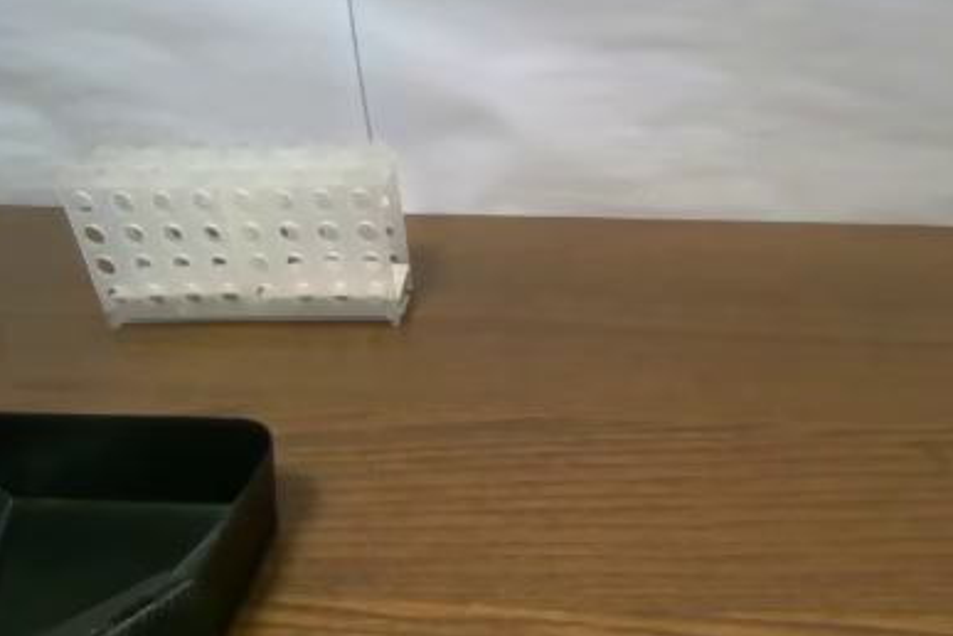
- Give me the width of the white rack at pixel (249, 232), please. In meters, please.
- ~0.099 m
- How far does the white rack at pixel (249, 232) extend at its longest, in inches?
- ~7.2 in
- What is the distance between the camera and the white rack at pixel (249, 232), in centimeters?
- ~45.4 cm
